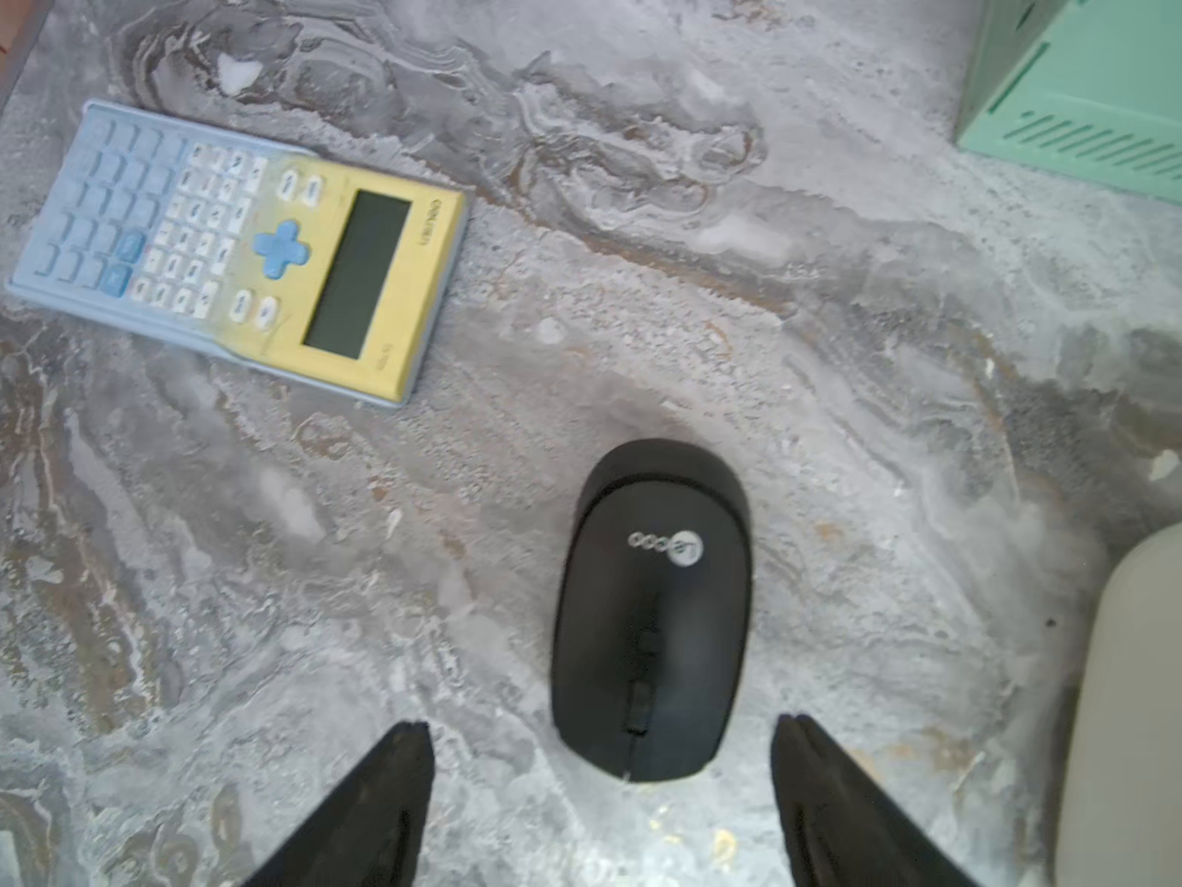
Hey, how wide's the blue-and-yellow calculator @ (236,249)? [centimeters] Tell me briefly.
It measures about 8.0 cm.
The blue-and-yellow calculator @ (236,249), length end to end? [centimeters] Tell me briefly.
Maybe 15.8 cm.
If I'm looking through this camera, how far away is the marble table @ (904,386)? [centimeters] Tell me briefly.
Its depth is about 17.6 cm.
